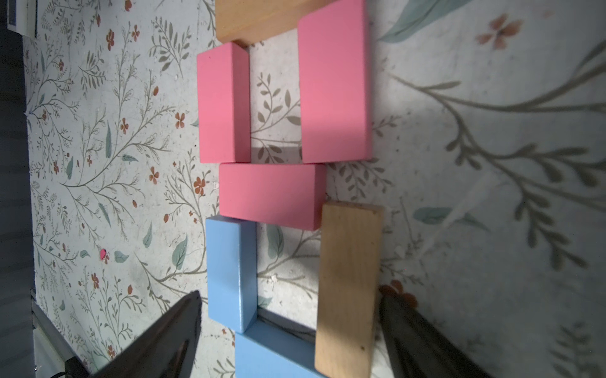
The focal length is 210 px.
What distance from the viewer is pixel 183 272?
0.554 feet

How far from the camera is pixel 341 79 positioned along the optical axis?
0.282 ft

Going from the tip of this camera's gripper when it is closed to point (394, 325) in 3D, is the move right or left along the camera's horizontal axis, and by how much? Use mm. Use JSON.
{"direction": "right", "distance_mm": 42}

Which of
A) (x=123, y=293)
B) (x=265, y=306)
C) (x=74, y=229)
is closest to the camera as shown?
(x=265, y=306)

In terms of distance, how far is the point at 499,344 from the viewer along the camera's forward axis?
79mm

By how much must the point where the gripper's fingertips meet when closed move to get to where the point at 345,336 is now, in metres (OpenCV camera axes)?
(0.022, 0.011, -0.003)

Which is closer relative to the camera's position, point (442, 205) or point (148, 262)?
point (442, 205)

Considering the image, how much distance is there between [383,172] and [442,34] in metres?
0.053

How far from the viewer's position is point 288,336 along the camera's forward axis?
0.396 ft

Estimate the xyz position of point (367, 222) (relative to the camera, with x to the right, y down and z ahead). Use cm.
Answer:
(3.0, 1.4, 8.5)

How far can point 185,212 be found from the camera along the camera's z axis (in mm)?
163

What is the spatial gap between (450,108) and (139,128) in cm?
22.3

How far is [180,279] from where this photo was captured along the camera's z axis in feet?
0.563

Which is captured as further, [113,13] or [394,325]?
[113,13]

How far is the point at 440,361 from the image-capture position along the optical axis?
6.5cm

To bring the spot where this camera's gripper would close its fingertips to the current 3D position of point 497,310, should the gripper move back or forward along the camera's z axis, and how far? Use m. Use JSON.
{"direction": "back", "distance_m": 0.017}

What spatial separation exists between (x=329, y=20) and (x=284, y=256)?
0.109 metres

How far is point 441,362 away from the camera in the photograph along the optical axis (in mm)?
64

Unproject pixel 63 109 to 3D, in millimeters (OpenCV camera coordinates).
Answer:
(-294, -91, 270)

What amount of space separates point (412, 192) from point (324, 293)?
56 mm

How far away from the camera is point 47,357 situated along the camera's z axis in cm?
37.4

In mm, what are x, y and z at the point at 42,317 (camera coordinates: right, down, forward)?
(-448, 220, 377)

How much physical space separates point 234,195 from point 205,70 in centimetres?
7.0

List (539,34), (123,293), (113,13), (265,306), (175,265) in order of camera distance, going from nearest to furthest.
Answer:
(539,34), (265,306), (175,265), (113,13), (123,293)

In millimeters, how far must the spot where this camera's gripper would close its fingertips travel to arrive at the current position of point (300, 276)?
24

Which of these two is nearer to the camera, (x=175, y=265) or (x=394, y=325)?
(x=394, y=325)

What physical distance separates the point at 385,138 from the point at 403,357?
8.4 centimetres
